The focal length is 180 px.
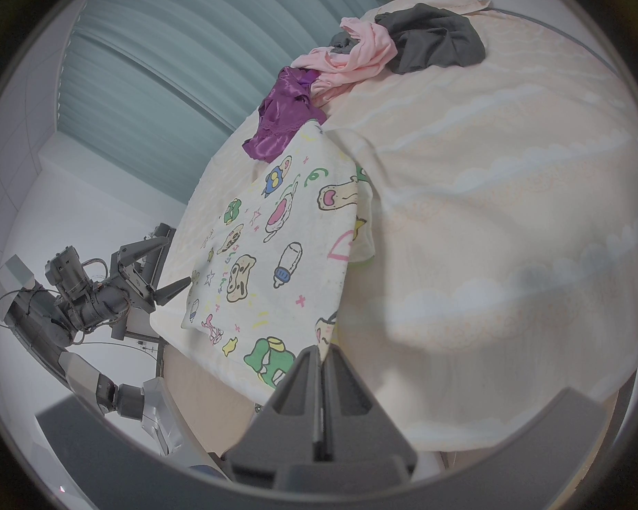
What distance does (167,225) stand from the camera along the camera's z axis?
6.582 ft

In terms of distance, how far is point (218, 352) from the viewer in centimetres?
20.6

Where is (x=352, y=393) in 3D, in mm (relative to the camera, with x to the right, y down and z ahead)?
(12, 50, 54)

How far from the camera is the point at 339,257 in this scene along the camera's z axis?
0.10 metres

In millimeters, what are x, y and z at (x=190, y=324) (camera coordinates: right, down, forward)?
(-182, 99, 209)

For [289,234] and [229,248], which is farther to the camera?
[229,248]

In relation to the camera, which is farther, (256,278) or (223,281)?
(223,281)

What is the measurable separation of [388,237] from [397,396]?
10.1 centimetres

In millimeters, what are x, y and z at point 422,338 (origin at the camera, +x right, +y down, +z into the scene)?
(58, 47, 86)

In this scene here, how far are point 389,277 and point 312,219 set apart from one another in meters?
0.07

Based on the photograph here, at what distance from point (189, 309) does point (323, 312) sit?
0.24m

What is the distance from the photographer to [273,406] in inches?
1.89

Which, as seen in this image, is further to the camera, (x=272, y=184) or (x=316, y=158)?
(x=272, y=184)

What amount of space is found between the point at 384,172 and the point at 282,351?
16.2 centimetres

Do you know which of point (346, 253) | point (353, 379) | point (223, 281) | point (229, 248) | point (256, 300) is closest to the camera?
point (353, 379)

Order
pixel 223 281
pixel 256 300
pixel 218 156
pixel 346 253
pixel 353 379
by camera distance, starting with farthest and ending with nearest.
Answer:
pixel 218 156, pixel 223 281, pixel 256 300, pixel 346 253, pixel 353 379

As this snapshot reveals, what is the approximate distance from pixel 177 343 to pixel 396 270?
0.49 metres

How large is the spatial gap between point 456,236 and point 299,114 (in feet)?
0.89

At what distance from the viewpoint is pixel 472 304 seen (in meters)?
0.07

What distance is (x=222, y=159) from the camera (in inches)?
31.78

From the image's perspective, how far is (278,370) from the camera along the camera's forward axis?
10.8 centimetres

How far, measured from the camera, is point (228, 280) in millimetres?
174

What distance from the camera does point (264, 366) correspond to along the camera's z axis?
11.5 centimetres
